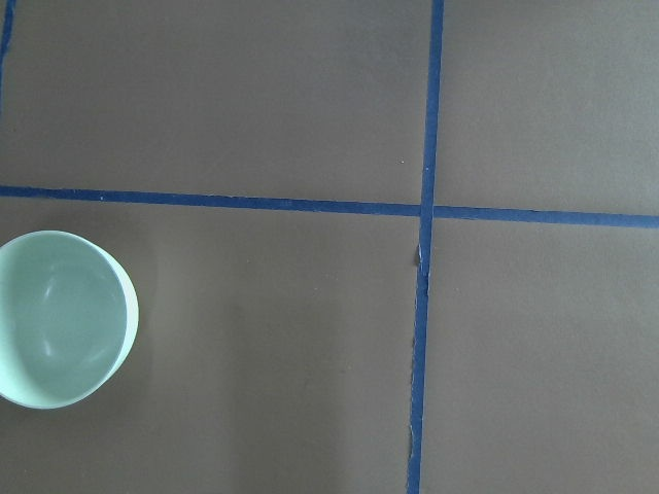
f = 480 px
Pixel (635, 248): less than 300 millimeters from camera? True or false?
false

How far does the camera sit from pixel (58, 458) in mm? Tell me briefly.
The image puts pixel (58, 458) at a depth of 414 millimeters.

Estimate how far from the lens pixel (341, 461) is. Answer in mm. Use a full sentence.
The estimated depth of pixel (341, 461) from the camera is 394 millimeters.

Camera-to-pixel (427, 361) range in mm? Tell me briefly.
The camera sees pixel (427, 361) at a depth of 394 millimeters.

What distance separates pixel (77, 379) from the camera in mm? Use a full sentence.
From where the picture was taken, pixel (77, 379) is about 393 millimeters away.

Quick one: depth of pixel (170, 426) in mm? Tell me briefly.
Pixel (170, 426) appears at a camera distance of 408 millimeters.

